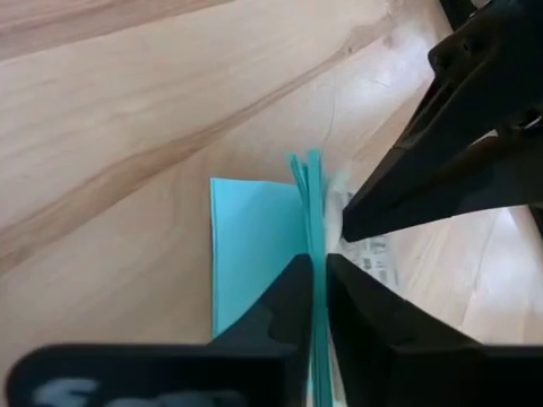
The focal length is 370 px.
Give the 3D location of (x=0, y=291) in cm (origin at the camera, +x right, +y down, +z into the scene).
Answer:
(-6.5, 2.1, 8.8)

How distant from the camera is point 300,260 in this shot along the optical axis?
10.0 centimetres

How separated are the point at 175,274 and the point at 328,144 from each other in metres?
0.105

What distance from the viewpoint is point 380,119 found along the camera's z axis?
227mm

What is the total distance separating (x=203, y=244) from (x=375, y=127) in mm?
141

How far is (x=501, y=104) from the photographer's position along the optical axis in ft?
0.337

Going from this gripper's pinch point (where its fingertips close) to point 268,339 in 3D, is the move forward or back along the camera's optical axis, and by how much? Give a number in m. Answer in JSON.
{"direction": "back", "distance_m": 0.050}

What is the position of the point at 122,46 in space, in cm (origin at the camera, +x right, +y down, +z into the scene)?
(-5.0, -5.2, 12.3)

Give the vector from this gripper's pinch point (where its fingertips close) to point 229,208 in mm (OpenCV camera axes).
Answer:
(-29, -17, 27)

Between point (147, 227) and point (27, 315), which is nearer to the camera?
point (27, 315)

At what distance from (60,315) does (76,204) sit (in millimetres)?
30

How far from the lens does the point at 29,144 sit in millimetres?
99

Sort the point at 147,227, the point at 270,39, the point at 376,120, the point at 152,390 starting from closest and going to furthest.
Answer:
the point at 152,390 → the point at 147,227 → the point at 270,39 → the point at 376,120

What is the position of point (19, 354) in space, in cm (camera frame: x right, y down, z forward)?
(-6.0, 3.6, 8.7)

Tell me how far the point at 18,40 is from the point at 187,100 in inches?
2.04

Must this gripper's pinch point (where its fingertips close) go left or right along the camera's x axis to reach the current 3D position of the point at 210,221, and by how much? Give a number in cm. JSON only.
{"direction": "left", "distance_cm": 3.5}

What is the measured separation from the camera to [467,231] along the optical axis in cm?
27.8

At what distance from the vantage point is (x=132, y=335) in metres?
0.105

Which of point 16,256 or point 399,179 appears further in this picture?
point 399,179

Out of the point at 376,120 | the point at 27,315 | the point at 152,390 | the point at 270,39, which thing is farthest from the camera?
the point at 376,120

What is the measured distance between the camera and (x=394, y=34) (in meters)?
0.269

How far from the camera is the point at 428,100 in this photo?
139 millimetres

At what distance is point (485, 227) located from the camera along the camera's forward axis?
0.305m

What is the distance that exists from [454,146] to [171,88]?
98mm

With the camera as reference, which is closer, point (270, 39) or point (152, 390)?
point (152, 390)

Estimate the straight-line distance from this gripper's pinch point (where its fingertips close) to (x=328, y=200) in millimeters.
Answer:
67

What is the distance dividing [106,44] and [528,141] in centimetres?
13.5
